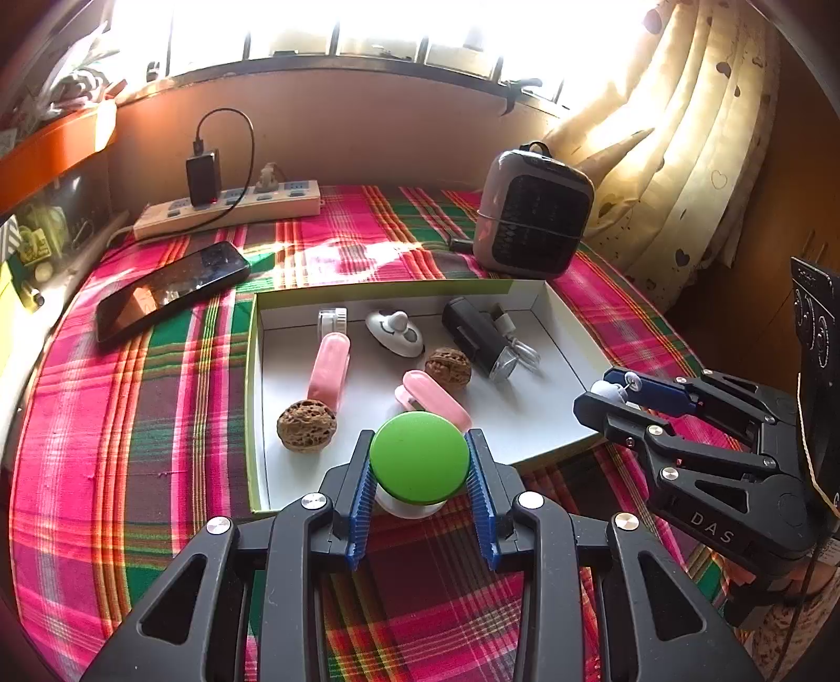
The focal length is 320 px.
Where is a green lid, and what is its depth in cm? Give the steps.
Pixel: (418, 453)
Edges: (369, 458), (469, 458)
Apparent span = 469 - 369 = 100 px
Physical span: about 3.2 cm
Distance = focal length * physical span / apparent span = 320 * 3.2 / 100 = 10.2 cm
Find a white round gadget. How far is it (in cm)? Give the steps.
Pixel: (392, 330)
Edges: (378, 311), (416, 356)
Apparent span = sqrt((416 - 378)^2 + (356 - 311)^2) = 59 px
Physical span: about 4.0 cm
Distance = focal length * physical span / apparent span = 320 * 4.0 / 59 = 21.7 cm
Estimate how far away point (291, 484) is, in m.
0.150
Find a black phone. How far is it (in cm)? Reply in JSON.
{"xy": [214, 268], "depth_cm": 24.2}
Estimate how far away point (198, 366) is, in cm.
18.7
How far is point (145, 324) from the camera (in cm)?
19.3
